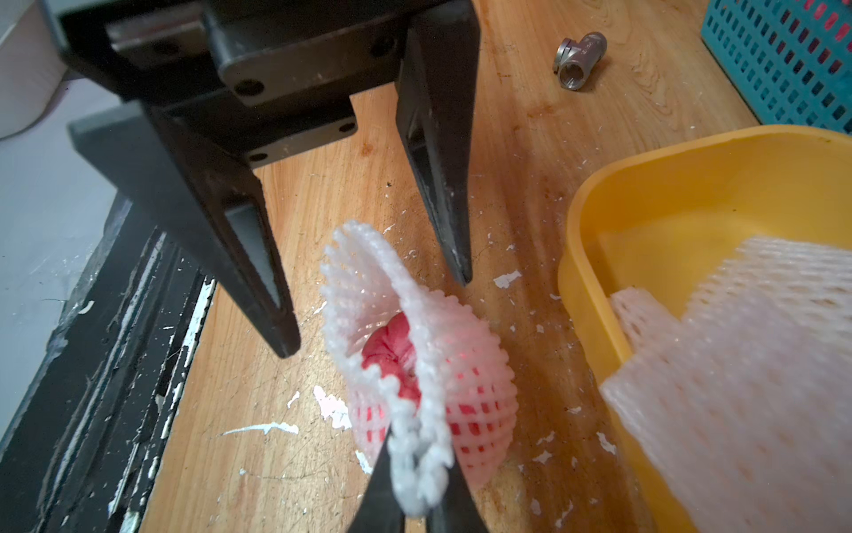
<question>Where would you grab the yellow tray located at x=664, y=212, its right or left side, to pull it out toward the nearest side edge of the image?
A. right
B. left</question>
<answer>A</answer>
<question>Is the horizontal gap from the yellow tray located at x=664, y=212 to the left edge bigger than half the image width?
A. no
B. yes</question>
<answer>B</answer>
